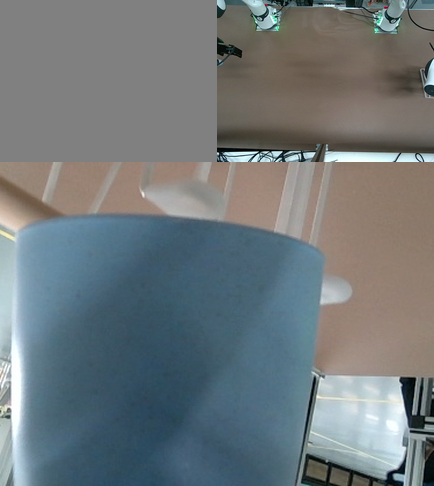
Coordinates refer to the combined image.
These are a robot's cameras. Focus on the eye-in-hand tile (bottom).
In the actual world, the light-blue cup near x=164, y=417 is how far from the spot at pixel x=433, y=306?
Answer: 51.5 centimetres
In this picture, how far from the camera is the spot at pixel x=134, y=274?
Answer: 8.2 centimetres
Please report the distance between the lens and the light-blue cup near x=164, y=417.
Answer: 8.6 centimetres
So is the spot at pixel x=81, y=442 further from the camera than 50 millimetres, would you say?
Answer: yes
